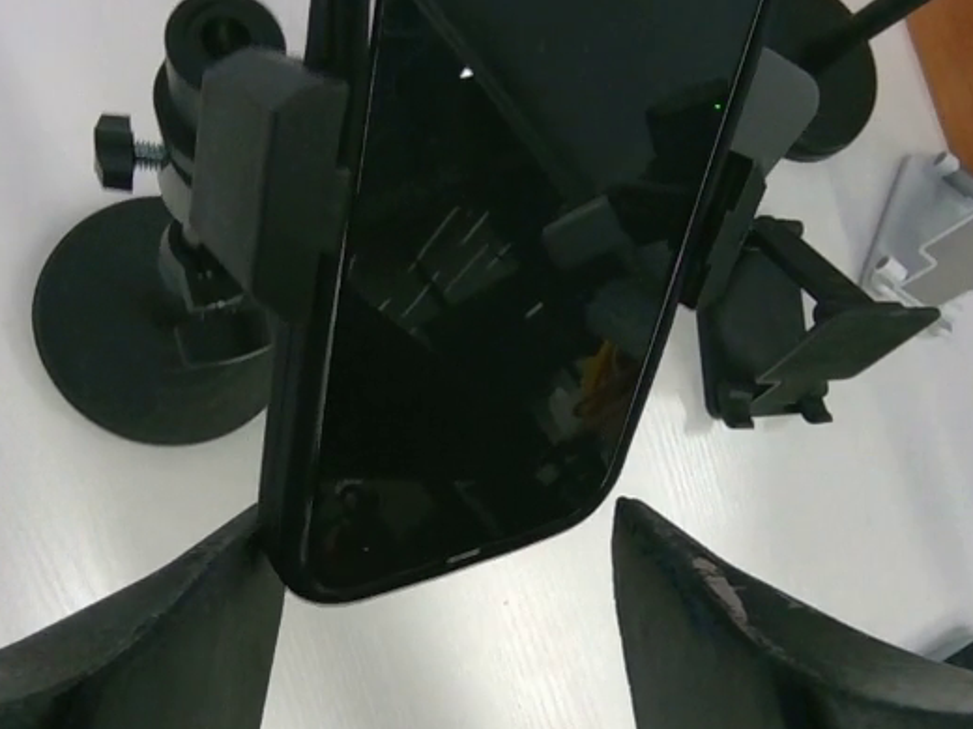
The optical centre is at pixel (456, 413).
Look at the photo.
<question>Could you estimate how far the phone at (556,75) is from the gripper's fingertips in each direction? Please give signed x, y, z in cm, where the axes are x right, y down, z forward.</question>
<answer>(1.5, -6.4, -4.2)</answer>
